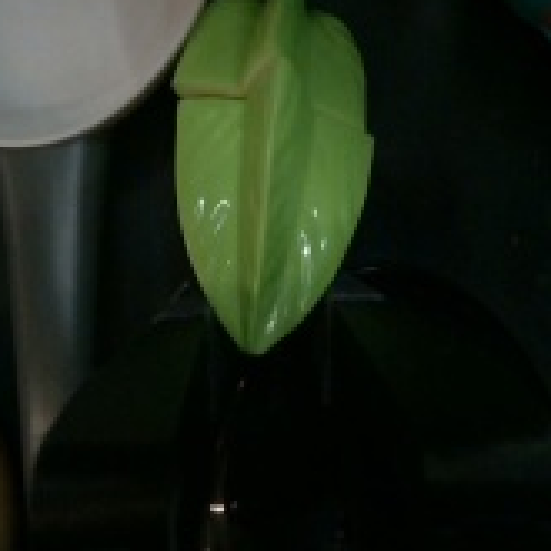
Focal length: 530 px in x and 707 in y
**How much further from the lens than the starfruit seen at (272, 155) is the spot at (549, 298) (cm)?**
Something like 7.0 centimetres.

**Estimate how far from the lens the spot at (455, 205) is. (in cm)**
It's roughly 16.6 centimetres from the lens.

**Which is nearer to us in this shot, the spot at (392, 315) or the spot at (542, 348)?**
Pretty sure it's the spot at (392, 315).

**Can you tell how far the spot at (465, 88) is from the camera (cm)?**
16.6 centimetres, roughly.

**The spot at (492, 445) — depth (cm)?**
I'd estimate 7.5 centimetres.

**In three-dimensional space, how far apart are the starfruit seen at (272, 155) and the spot at (392, 315) (cm)?**
It comes to 3.6 centimetres.

**Can you estimate how far the spot at (455, 205) is from the spot at (549, 298) (cm)?**
Roughly 3.5 centimetres.

**distance from camera to the spot at (482, 101) (cm)?**
About 16.6 centimetres.

